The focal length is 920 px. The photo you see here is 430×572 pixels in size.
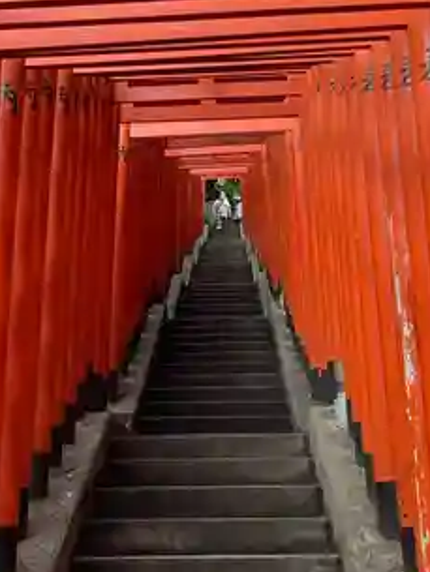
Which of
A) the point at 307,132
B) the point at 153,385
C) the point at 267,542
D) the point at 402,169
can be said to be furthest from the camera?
the point at 153,385

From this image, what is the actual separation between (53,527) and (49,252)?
1.73m

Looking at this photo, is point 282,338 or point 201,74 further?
point 282,338

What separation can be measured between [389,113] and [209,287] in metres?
11.6

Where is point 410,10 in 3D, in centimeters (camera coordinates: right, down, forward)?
(82, -116, 405)

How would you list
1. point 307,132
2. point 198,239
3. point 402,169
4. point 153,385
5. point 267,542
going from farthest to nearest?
point 198,239 > point 153,385 > point 307,132 > point 267,542 > point 402,169

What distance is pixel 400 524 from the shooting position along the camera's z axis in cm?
476

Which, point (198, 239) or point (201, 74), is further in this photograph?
point (198, 239)

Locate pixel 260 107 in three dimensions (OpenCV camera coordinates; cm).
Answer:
(39, -157, 830)

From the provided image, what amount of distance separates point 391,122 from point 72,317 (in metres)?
2.90

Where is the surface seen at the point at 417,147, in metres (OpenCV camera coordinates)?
(0.84, -0.57, 3.96)

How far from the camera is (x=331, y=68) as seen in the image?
20.3 feet

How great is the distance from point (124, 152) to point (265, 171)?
13.5 ft

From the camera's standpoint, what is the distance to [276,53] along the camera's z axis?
519cm

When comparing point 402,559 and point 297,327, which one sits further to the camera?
point 297,327

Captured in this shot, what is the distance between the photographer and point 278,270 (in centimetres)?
1202

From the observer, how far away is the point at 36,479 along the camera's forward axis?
5.62m

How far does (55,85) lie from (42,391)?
1.96m

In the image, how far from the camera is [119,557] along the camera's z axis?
16.7ft

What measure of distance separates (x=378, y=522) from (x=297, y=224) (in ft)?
13.9

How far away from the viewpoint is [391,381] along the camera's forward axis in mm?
4773

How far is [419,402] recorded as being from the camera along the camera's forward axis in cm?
410

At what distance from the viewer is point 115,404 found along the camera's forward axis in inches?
306
